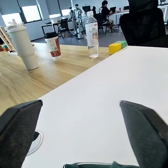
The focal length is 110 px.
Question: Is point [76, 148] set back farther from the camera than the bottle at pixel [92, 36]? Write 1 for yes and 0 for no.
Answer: 0

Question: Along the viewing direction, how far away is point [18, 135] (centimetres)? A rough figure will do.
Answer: 6cm.

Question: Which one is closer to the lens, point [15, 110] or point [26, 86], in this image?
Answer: Point [15, 110].

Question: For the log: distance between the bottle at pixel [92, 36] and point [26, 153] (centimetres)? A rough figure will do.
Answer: 56cm.

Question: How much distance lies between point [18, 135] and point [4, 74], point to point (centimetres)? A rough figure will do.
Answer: 63cm.

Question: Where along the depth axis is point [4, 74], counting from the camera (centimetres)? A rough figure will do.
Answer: 56cm.

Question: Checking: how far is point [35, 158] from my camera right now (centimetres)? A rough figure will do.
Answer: 19cm.

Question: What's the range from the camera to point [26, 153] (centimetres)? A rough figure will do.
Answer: 7cm.

